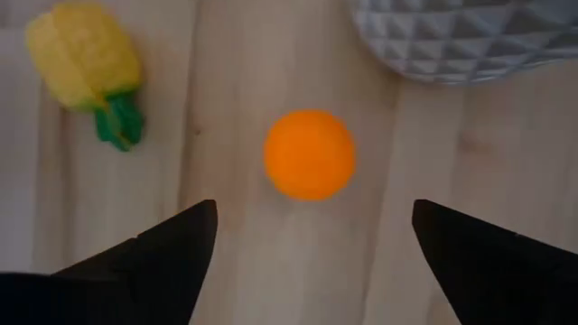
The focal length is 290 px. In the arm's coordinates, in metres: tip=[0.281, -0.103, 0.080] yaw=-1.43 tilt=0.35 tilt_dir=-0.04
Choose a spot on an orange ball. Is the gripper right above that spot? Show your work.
Orange ball: pixel (309, 153)
Going straight down, the gripper lands at: (304, 200)
Error right in the image ≈ 0.003 m
Error up in the image ≈ 0.025 m
Image right, in the arm's axes = (cos(yaw), sin(yaw)) = (cos(-1.43), sin(-1.43)) = (0.140, -0.990)
Image up, in the arm's axes = (-sin(yaw), cos(yaw)) = (0.990, 0.140)
Move = error right × image right + error up × image up = 0.003 × (0.140, -0.990) + 0.025 × (0.990, 0.140) = (0.025, 0.001) m
Goal = tip + move = (0.281, -0.103) + (0.025, 0.001) = (0.306, -0.102) m
Length of the move = √(0.025² + 0.001²) = 0.025 m
Lined up (within 0.02 m)? 0.025 ≥ 0.02, so no
